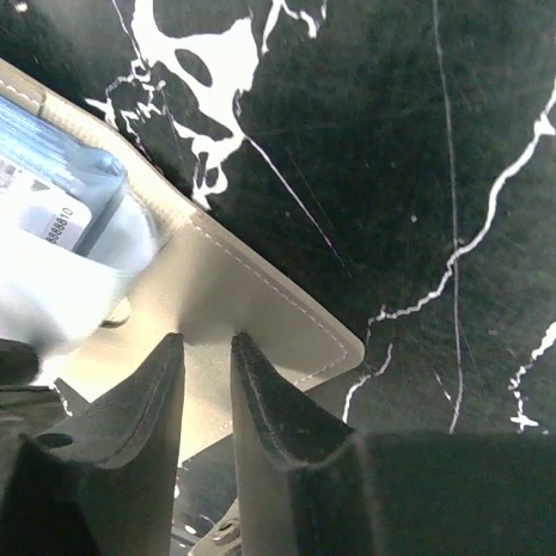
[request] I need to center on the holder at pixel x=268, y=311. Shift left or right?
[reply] right
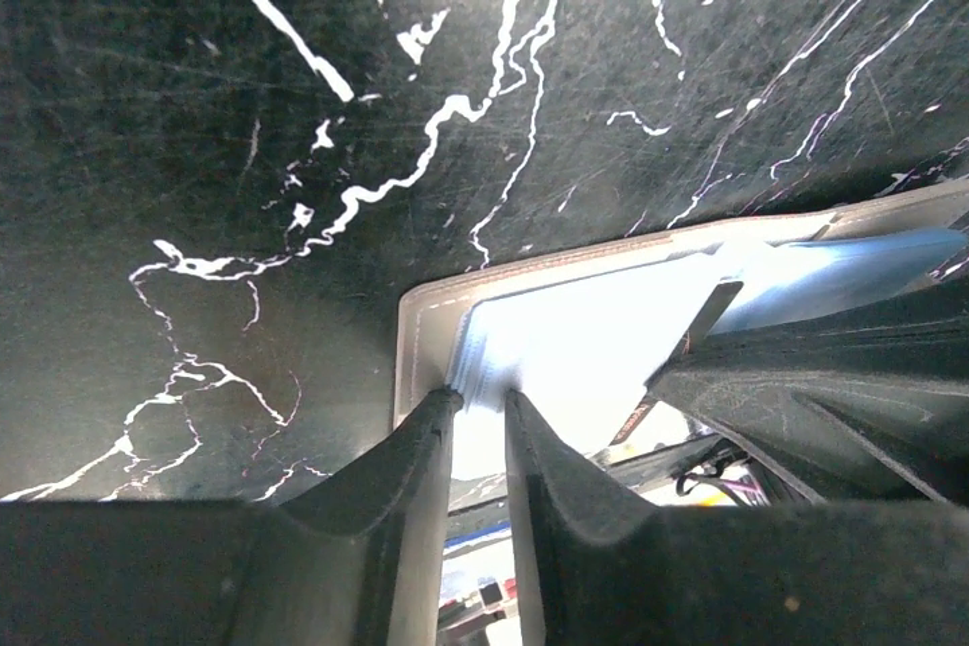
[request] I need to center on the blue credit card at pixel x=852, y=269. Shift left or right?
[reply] right
